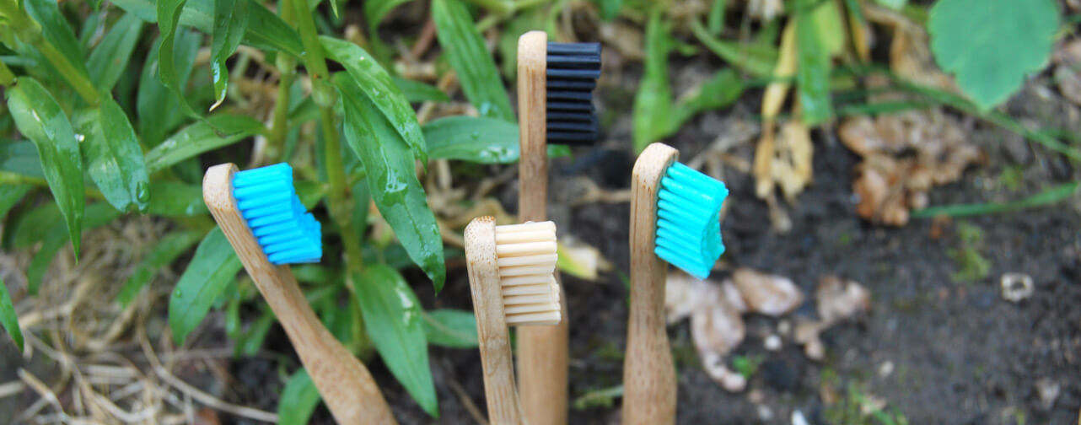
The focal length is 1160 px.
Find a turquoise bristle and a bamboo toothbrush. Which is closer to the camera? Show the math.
Turquoise bristle: pixel (690, 219), depth ≈ 27.6 cm
Bamboo toothbrush: pixel (540, 126), depth ≈ 30.5 cm
Compare the depths: 27.6 < 30.5
Answer: turquoise bristle
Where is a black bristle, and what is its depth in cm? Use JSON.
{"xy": [572, 92], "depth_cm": 30.8}
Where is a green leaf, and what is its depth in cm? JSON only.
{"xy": [393, 180], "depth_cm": 29.5}
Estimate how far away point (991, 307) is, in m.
0.411
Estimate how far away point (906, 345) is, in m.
0.407
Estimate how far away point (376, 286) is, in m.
0.354
